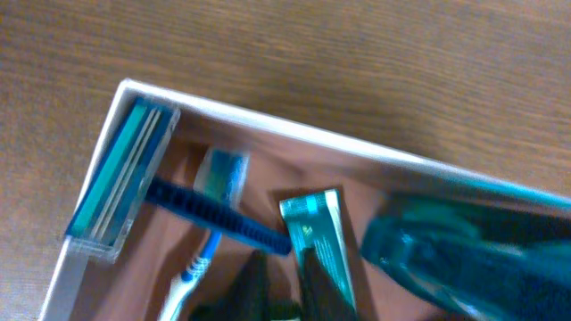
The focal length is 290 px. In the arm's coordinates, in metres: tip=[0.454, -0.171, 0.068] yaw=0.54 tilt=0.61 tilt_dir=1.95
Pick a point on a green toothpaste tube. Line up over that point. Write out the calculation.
Green toothpaste tube: at (310, 210)
Where the gripper would land: (272, 243)
Gap right in the picture ≈ 0.022 m
Gap up in the picture ≈ 0.016 m
Picture right, in the arm's axes = (cos(yaw), sin(yaw)) = (cos(0.54), sin(0.54)) = (0.858, 0.514)
Picture up, in the arm's axes = (-sin(yaw), cos(yaw)) = (-0.514, 0.858)
Move = gap right × picture right + gap up × picture up = 0.022 × (0.858, 0.514) + 0.016 × (-0.514, 0.858) = (0.011, 0.025) m
New position = tip + move = (0.454, -0.171) + (0.011, 0.025) = (0.465, -0.146) m
Distance to move = √(0.011² + 0.025²) = 0.027 m
Lined up to begin with (within 0.02 m)? 0.027 ≥ 0.02, so no
